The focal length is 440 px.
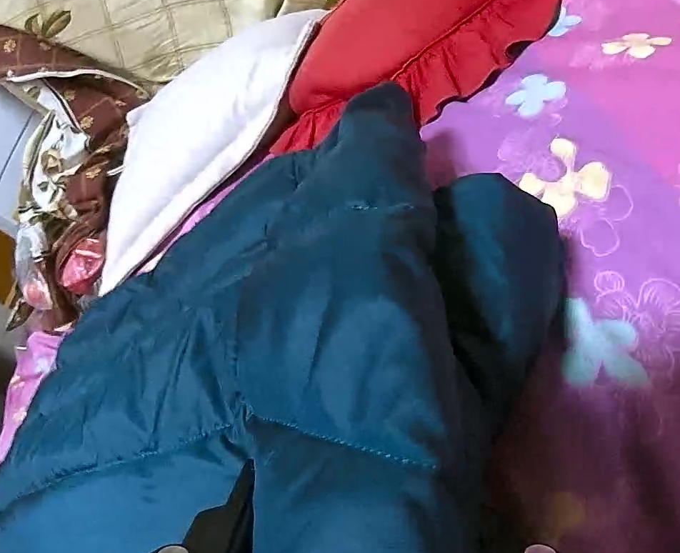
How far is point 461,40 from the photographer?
0.263m

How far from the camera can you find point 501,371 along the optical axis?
0.389 feet

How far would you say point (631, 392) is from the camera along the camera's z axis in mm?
111

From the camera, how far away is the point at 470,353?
118 mm

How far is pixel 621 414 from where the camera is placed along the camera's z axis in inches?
4.32

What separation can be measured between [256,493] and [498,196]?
0.115m

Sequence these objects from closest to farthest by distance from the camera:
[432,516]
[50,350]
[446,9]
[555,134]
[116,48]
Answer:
[432,516]
[555,134]
[446,9]
[116,48]
[50,350]

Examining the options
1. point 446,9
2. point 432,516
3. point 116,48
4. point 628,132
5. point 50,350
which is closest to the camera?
point 432,516

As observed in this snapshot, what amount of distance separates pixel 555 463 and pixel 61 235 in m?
0.892

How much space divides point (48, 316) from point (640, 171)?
40.10 inches

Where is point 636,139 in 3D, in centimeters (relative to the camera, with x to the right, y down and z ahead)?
(13.1, -6.9, 16.0)

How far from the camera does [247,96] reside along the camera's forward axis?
403mm

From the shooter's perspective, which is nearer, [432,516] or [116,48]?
[432,516]

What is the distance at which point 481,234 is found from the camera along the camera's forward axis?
0.433 feet

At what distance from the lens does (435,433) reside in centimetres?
8.2

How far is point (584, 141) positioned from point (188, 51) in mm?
730

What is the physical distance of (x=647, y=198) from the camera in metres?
0.142

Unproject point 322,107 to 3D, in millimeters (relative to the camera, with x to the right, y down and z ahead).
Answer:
(-14, -139, 341)

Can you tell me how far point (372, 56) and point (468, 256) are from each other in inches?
8.82

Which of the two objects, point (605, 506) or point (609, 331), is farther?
point (609, 331)

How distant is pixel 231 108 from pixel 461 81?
24.6 centimetres

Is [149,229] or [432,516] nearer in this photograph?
[432,516]

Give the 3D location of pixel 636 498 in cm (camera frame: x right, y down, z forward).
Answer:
(8.5, 5.8, 9.2)
